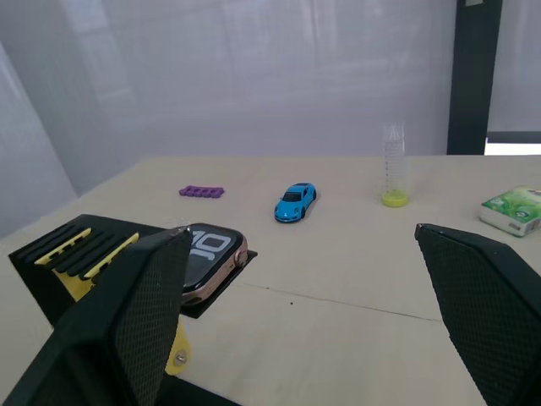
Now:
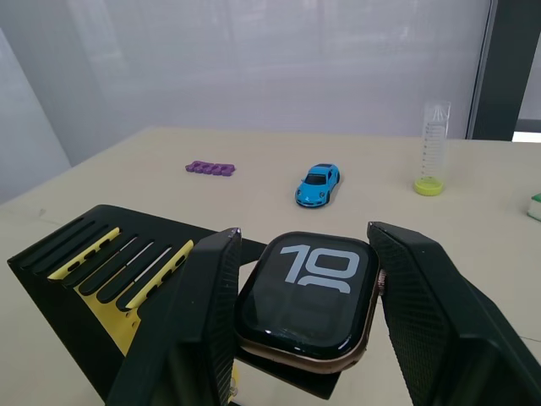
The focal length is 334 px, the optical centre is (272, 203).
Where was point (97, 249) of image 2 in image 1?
[72, 243]
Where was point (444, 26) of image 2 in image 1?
[413, 53]
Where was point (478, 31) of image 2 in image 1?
[445, 56]
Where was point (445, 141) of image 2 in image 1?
[404, 157]
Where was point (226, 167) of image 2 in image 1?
[216, 189]
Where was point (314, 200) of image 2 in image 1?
[290, 215]
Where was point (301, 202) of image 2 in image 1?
[278, 218]
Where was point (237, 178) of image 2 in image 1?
[225, 200]
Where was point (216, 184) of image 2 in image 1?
[205, 206]
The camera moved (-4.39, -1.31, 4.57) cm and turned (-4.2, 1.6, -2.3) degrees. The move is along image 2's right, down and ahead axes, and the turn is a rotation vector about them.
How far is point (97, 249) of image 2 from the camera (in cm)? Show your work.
Match in image 1: (72, 243)
Lens distortion: small
Corrected for the turn = (72, 243) rotated by (4.2, -1.6, 2.3) degrees = (59, 210)
Shift in y = 210 - 249 = -39 px
Pixels from centre = 210 - 203 = 7 px
Depth = (focal length * move down - pixels from centre * move ahead) / shift = (334 * (-1.31) - 7 * 4.57) / (-39) = (-437.54 - 31.99) / (-39) = -469.53 / (-39) = 12.0 cm
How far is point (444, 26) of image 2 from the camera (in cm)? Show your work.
Match in image 1: (413, 53)
Lens distortion: small
Corrected for the turn = (413, 53) rotated by (4.2, -1.6, 2.3) degrees = (413, 30)
Shift in x = 413 - 444 = -31 px
Pixels from centre = 413 - 272 = 141 px
Depth = (focal length * move right - pixels from centre * move ahead) / shift = (334 * (-4.39) - 141 * 4.57) / (-31) = (-1466.26 - 644.37) / (-31) = -2110.63 / (-31) = 68.1 cm
